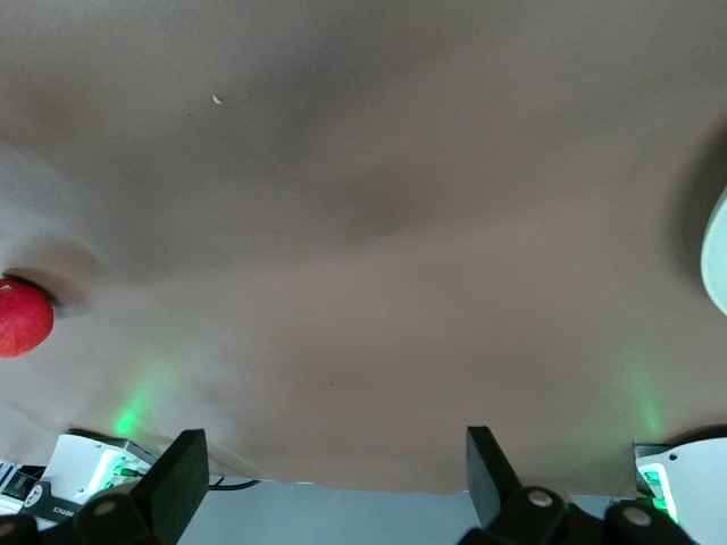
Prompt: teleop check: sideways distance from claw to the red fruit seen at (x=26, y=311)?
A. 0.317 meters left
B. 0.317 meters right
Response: A.

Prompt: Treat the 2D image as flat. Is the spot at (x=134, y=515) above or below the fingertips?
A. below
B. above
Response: A.

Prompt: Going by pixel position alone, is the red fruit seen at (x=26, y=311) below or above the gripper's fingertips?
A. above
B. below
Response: A.

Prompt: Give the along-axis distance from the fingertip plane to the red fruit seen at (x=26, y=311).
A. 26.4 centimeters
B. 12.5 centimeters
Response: A.

